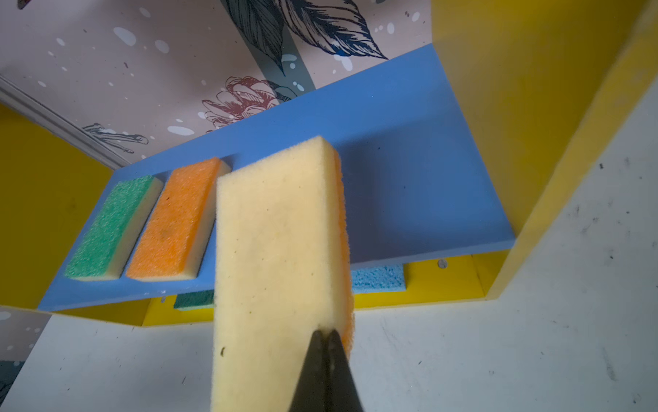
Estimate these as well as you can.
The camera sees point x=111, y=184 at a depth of 37.8 cm.
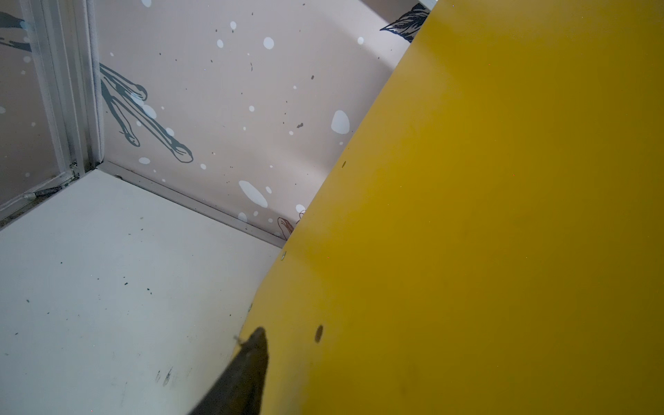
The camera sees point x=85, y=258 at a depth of 29.0 cm.
